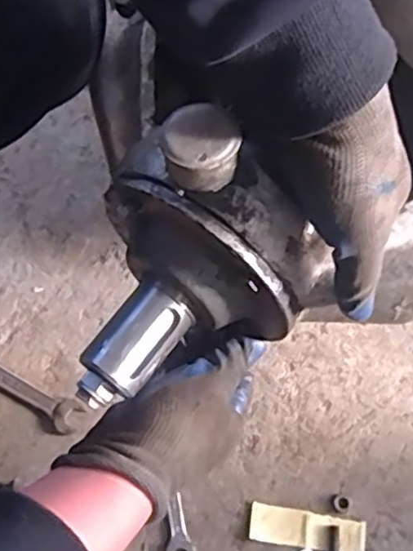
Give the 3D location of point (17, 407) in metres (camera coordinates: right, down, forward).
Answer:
(-0.188, 0.132, 0.655)

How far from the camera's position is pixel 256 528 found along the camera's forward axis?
1.997ft

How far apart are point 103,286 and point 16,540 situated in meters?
0.376

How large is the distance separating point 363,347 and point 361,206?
363 millimetres

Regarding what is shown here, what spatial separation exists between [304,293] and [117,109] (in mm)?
187

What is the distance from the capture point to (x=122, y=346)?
1.339ft

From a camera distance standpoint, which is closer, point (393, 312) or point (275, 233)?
point (275, 233)

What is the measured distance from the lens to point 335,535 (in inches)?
23.86

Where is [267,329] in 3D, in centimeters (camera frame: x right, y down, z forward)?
(4.3, 3.8, 45.4)

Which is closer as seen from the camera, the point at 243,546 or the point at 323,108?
the point at 323,108

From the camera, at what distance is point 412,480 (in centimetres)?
62.7

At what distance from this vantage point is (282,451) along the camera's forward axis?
637 millimetres

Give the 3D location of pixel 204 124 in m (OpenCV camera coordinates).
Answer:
(-0.001, -0.080, 0.345)

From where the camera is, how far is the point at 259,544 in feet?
1.995

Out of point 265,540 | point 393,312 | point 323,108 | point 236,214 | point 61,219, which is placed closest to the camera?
point 323,108

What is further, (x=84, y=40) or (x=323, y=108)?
(x=84, y=40)

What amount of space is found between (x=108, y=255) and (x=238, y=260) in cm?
35.5

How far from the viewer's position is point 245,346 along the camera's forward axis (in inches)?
18.19

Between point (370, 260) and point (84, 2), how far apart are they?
227 millimetres

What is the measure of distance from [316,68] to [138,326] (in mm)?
199

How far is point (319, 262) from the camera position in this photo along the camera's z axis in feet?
1.334

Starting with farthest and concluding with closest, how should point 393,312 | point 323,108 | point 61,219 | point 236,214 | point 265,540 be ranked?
point 61,219, point 265,540, point 393,312, point 236,214, point 323,108

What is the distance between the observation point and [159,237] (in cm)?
41.0
